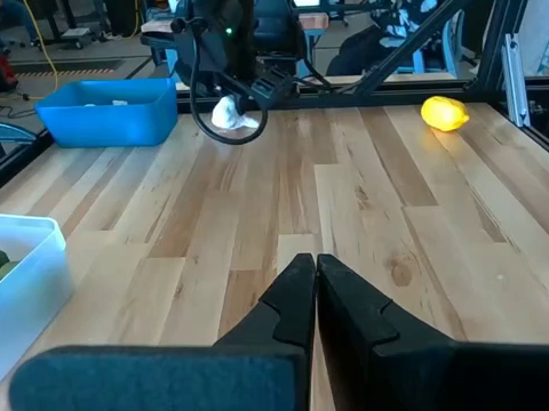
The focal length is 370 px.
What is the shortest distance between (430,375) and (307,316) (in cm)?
2.9

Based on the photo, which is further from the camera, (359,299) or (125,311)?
(125,311)

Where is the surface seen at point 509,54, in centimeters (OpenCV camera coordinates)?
(36.2, -23.4, 55.8)

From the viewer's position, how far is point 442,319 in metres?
0.27

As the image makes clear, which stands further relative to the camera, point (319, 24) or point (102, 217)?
point (319, 24)

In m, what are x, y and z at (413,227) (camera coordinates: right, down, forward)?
(0.138, 0.022, 0.364)

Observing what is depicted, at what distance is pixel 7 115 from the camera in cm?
301.9

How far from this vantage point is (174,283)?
1.053 feet

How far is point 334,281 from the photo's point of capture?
0.275 feet

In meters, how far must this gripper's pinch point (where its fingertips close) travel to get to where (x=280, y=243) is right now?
0.25

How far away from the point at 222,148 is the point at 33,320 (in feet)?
1.06

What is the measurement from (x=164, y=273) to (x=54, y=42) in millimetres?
5397

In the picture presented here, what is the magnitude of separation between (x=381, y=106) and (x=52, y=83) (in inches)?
146.58

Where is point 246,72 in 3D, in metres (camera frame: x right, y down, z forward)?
(-0.034, -0.164, 0.457)

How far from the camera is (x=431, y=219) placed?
37.2cm

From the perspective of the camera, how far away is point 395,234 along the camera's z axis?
1.172 ft

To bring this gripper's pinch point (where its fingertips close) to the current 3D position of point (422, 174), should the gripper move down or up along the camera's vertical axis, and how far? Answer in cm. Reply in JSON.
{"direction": "up", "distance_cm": 5.8}

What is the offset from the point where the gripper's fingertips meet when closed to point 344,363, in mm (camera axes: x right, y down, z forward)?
(1, 11, -37)

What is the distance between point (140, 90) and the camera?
0.61 m

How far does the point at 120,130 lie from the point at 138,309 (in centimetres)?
32.7

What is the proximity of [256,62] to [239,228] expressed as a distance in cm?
23.2

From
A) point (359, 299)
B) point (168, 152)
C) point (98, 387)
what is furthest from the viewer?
point (168, 152)

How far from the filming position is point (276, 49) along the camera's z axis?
58.9 cm

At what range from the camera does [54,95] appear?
56.1 cm

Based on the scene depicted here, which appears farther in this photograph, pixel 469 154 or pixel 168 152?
pixel 168 152

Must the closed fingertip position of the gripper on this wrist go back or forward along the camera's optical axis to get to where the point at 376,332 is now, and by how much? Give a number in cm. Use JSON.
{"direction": "back", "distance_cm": 4.8}

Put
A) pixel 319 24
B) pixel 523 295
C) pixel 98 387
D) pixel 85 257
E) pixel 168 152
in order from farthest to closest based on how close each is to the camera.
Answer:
pixel 319 24, pixel 168 152, pixel 85 257, pixel 523 295, pixel 98 387
